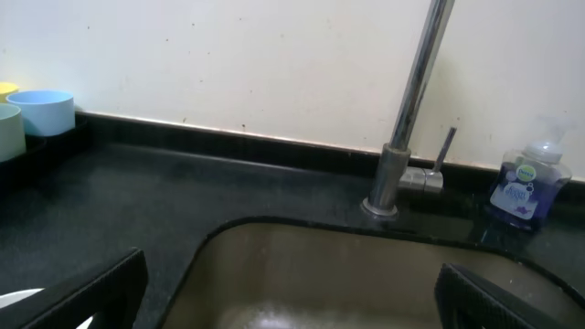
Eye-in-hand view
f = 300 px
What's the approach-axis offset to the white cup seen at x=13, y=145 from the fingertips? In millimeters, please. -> approx. 215mm
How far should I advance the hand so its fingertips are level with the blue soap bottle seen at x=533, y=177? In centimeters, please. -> approx. 22.9cm
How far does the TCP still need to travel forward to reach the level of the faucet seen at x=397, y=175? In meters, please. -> approx. 0.214m
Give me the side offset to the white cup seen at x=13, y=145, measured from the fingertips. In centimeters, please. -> 34.2cm left
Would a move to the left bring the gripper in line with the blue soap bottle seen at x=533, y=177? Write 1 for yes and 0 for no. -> 0
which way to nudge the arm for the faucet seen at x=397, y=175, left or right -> right
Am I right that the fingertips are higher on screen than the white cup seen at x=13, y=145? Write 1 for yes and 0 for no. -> 0
